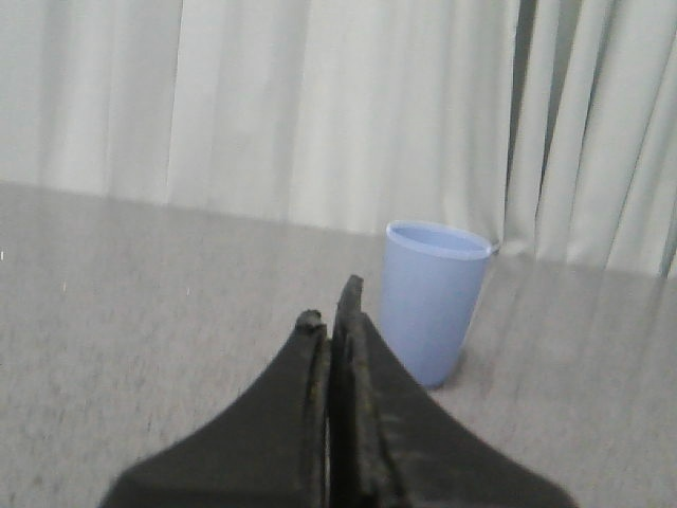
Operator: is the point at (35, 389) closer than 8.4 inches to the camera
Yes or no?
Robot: no
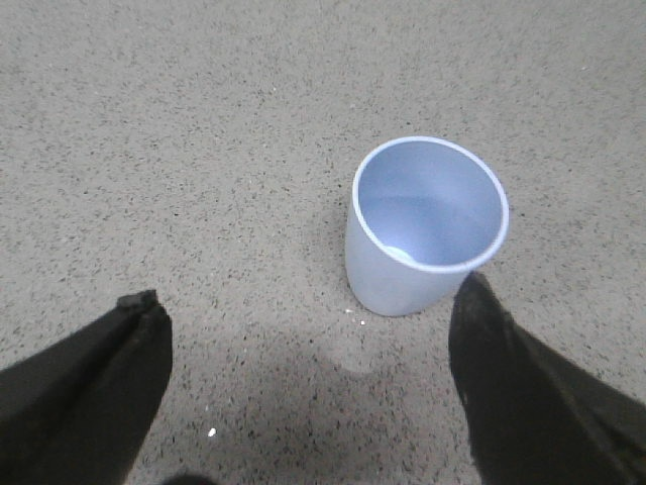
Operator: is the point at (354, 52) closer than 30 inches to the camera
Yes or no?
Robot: yes
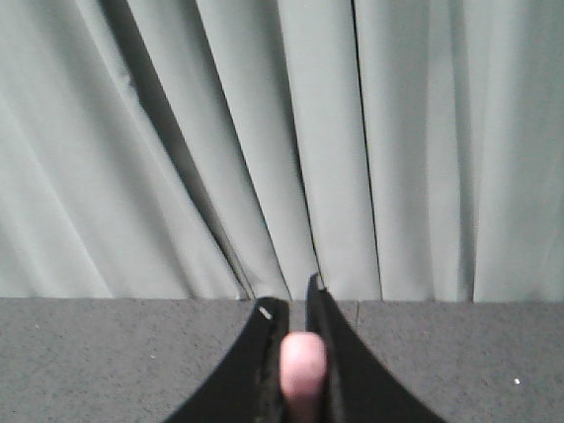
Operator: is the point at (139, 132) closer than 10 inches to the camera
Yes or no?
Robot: no
